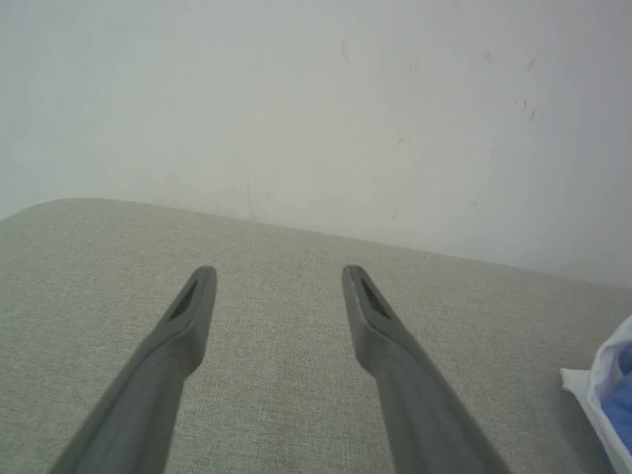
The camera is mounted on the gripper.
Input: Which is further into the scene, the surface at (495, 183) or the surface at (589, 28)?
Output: The surface at (495, 183)
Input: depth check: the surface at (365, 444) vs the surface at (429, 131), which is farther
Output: The surface at (429, 131)
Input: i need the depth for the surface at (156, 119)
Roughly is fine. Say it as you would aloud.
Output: Fifty-two centimetres
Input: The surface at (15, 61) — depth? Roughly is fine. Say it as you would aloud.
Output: Forty-six centimetres
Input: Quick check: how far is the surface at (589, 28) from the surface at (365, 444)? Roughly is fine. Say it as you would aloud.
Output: Fifty-nine centimetres
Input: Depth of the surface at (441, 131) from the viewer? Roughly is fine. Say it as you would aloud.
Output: Fifty-two centimetres
